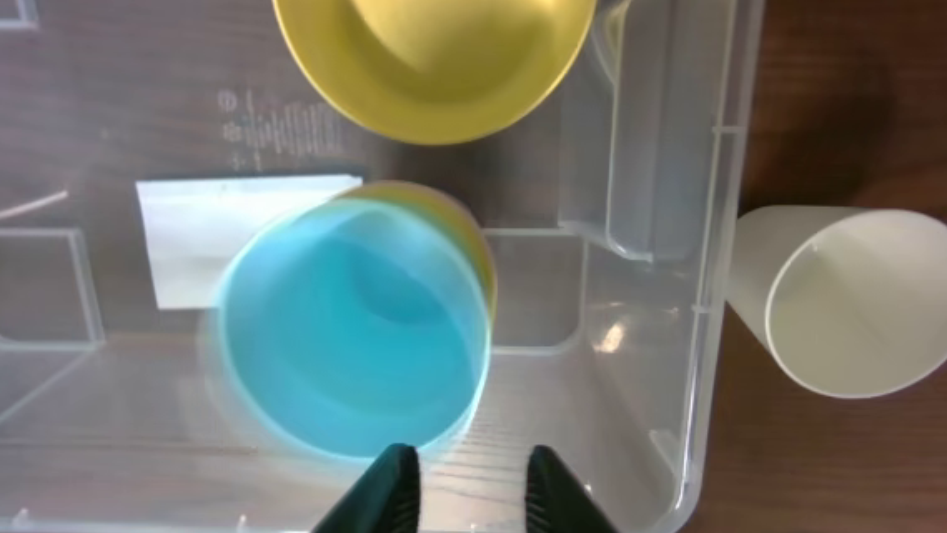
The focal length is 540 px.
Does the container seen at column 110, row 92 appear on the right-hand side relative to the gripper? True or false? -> false
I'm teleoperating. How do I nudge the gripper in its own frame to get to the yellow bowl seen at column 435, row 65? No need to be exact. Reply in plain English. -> Go 2cm to the left, 6cm up and 19cm forward.
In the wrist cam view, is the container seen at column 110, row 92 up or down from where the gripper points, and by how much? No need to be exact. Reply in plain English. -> Roughly 5cm up.
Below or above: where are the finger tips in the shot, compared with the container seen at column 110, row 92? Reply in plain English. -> The finger tips appear below the container seen at column 110, row 92 in the shot.
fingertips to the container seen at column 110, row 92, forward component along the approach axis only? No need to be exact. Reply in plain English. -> About 22cm, forward only.
